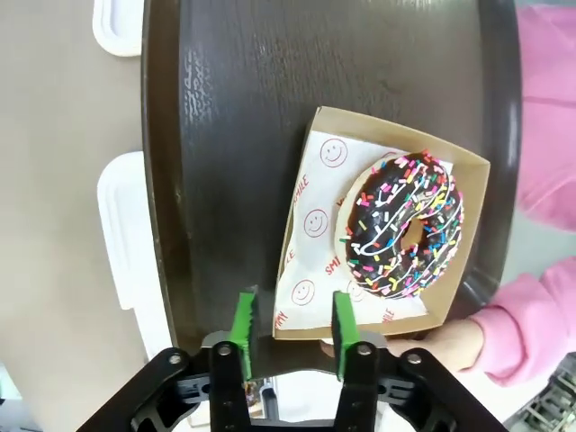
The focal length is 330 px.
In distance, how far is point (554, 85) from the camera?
307mm

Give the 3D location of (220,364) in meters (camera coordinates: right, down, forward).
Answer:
(-0.021, 0.043, 0.093)

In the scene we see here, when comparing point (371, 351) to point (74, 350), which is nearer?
point (371, 351)

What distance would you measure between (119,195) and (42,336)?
0.248 metres

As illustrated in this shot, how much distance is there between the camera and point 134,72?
1.015 feet

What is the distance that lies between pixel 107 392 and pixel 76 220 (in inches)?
10.75

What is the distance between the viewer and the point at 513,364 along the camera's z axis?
23.1 centimetres

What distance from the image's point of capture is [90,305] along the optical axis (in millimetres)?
362

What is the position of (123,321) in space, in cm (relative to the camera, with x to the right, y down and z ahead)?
(-21.9, 13.0, 38.2)

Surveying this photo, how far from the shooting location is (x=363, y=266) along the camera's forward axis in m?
0.179

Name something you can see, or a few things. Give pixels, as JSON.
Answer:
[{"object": "open box", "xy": [396, 126]}]

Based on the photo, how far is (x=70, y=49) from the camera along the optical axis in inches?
10.79

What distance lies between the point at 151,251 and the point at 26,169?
19.0 cm

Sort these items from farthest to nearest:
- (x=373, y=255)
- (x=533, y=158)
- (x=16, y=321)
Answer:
(x=533, y=158) > (x=16, y=321) > (x=373, y=255)

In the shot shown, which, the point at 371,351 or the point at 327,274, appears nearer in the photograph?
the point at 371,351

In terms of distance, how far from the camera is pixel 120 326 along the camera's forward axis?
15.03 inches

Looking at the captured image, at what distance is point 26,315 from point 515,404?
1666 mm

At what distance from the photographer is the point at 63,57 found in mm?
273
